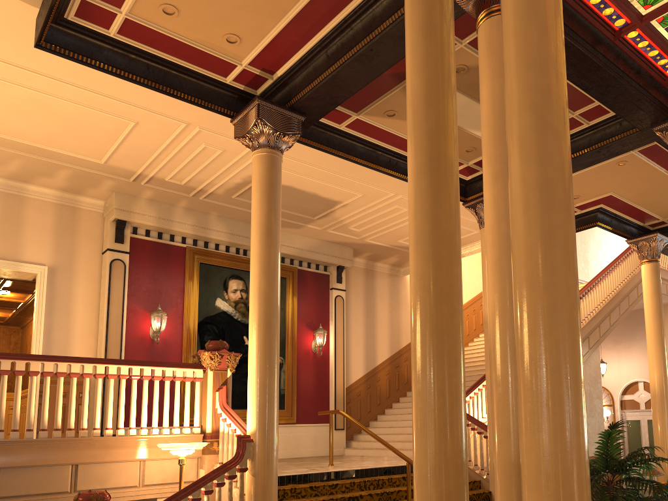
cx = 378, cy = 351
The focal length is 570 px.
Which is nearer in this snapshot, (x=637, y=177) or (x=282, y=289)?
(x=637, y=177)

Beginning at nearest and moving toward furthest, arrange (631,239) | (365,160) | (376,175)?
1. (365,160)
2. (376,175)
3. (631,239)

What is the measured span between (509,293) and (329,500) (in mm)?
4201

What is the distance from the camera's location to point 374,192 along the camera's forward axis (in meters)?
10.2

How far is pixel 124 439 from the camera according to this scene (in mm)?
6499

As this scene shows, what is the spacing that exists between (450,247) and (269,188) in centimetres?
362

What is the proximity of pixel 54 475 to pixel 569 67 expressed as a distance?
6.98 metres

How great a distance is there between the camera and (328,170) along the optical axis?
927 cm

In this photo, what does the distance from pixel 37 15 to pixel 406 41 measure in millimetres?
4017

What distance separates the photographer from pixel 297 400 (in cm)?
1232

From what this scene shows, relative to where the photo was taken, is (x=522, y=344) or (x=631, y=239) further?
(x=631, y=239)

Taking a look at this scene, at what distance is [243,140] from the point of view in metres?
6.81

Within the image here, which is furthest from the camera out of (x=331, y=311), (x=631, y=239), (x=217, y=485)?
(x=331, y=311)

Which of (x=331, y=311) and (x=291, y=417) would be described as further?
(x=331, y=311)

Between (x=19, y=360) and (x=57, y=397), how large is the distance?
54 cm

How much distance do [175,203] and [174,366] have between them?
4.73m

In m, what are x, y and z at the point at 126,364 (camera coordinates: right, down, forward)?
(-2.94, 0.15, 6.62)

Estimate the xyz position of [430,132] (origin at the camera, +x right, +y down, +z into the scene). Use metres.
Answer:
(0.32, -1.45, 3.76)

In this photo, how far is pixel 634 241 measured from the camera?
11752mm

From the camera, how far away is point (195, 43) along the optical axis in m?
5.99

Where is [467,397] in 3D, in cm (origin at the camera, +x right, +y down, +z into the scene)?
(165, 85, 1050)

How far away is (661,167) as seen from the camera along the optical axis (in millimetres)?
9198

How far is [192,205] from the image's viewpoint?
1059cm
